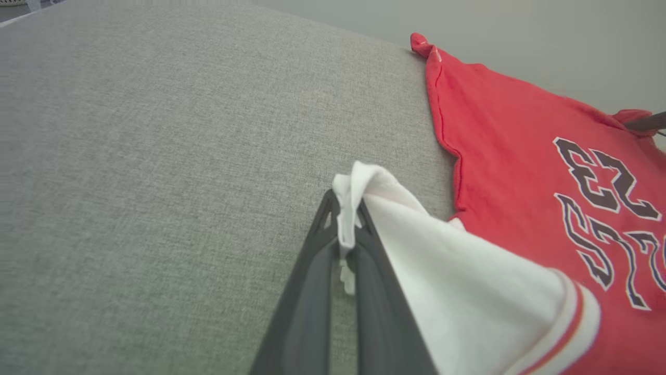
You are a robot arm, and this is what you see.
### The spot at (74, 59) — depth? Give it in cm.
17.8

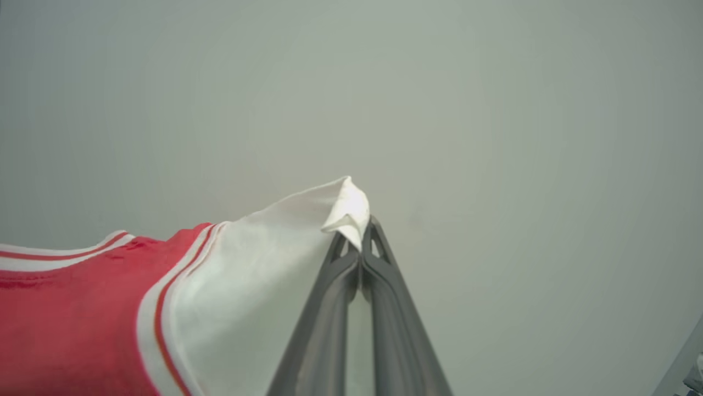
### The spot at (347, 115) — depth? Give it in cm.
34.9

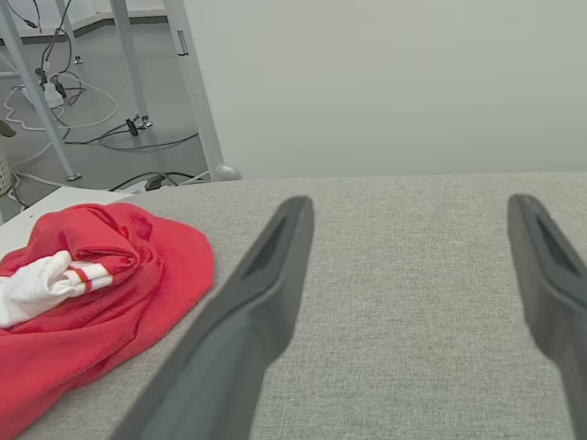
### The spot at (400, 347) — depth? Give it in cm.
28.9

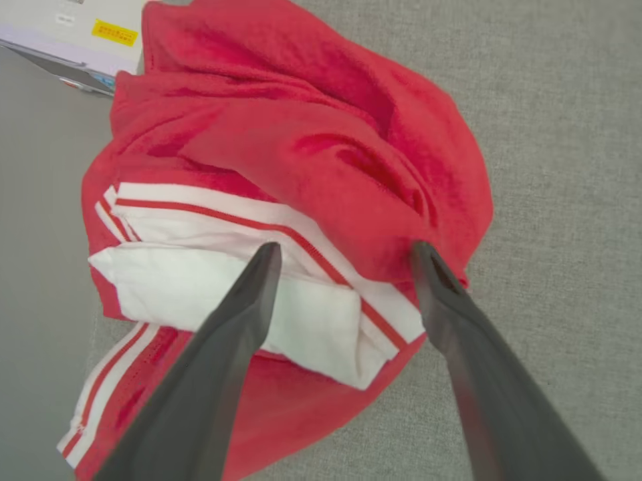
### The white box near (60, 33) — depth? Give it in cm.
40.7

